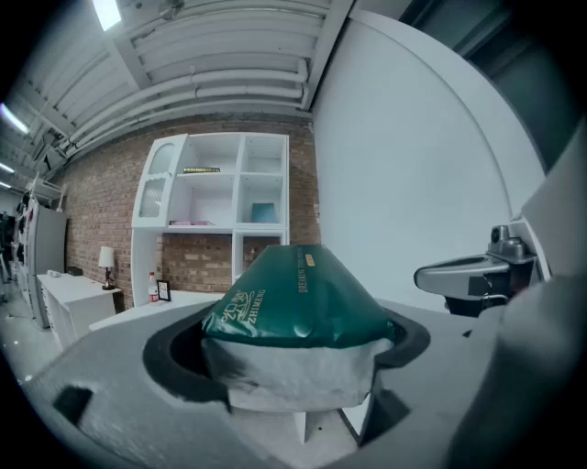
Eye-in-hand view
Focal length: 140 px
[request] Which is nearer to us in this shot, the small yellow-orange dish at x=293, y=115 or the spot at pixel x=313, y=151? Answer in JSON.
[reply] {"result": null}
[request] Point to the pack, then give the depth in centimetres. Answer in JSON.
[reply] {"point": [293, 293], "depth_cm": 7.7}
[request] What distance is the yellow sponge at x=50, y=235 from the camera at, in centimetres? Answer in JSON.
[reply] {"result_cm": null}
